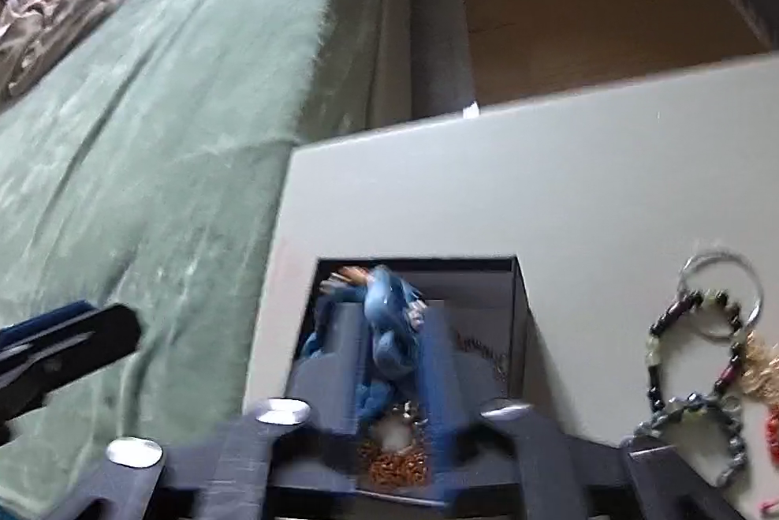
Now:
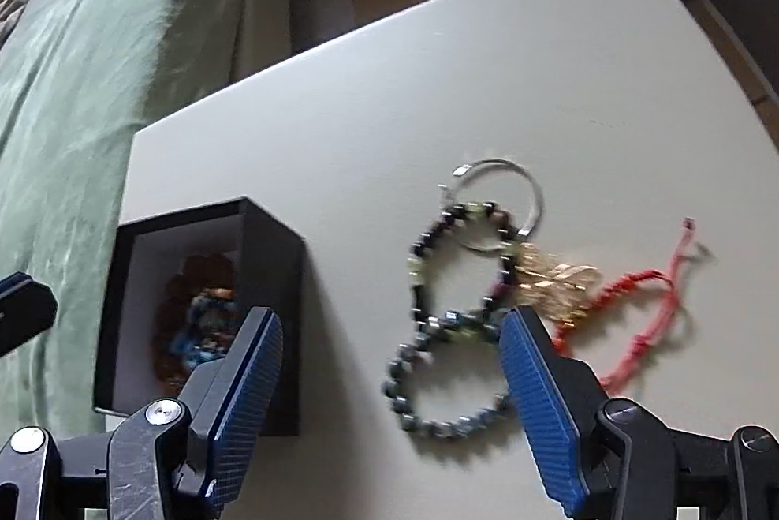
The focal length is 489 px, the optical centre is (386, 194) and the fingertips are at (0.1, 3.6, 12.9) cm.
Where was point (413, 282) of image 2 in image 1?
[650, 362]
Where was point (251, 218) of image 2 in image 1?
[516, 277]
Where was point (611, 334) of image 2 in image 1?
out of view
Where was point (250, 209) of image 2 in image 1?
[515, 268]
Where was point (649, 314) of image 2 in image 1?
out of view
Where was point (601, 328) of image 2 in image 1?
out of view
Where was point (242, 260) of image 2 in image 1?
[511, 319]
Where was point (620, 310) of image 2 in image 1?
out of view
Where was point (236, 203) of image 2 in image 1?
[505, 260]
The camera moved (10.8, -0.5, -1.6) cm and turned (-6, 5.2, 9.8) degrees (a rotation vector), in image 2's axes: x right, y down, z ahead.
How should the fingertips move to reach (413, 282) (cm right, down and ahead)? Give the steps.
Same point in image 1: (650, 362)
Lens distortion: too large to triangulate
Depth by eye ≈ 24.1 cm
Right of the camera = (x - centre x) · depth / focal length = (413 - 386) · 24.1 / 489 = 1.3 cm
Down from the camera = (y - centre y) · depth / focal length = (282 - 194) · 24.1 / 489 = 4.3 cm
Offset = (right, down, depth) - fingertips = (1.3, 4.3, 24.1) - (0.1, 3.6, 12.9) = (1.2, 0.7, 11.2) cm
Would the fingertips close on that exact spot? no
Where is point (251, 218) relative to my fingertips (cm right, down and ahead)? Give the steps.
Same point in image 1: (516, 277)
Lens distortion: small
With the camera's turn undone = (516, 277) rotated by (6, -5.2, -9.8) degrees = (476, 205)
Parallax in x = 476 - 251 = 225 px
Pixels from centre = 476 - 386 = 90 px
Depth = (focal length · move right - pixels from centre · move ahead) / parallax = (489 · 10.8 - 90 · (-1.6)) / 225 = (5281.2 - (-144)) / 225 = 5425.2 / 225 = 24.1 cm
Right of the camera = (x - centre x) · depth / focal length = (251 - 386) · 24.1 / 489 = -6.7 cm
Down from the camera = (y - centre y) · depth / focal length = (218 - 194) · 24.1 / 489 = 1.2 cm
Offset = (right, down, depth) - fingertips = (-6.7, 1.2, 24.1) - (0.1, 3.6, 12.9) = (-6.8, -2.4, 11.2) cm
Would the fingertips close on that exact spot? no
